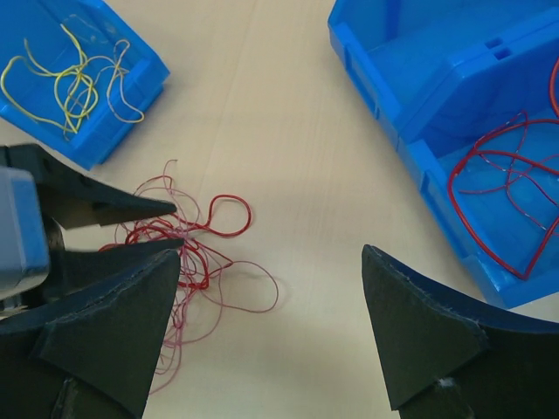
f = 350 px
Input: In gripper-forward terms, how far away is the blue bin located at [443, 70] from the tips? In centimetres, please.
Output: Roughly 14.6 cm.
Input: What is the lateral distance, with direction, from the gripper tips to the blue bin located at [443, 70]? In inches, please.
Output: 4.7 in right.
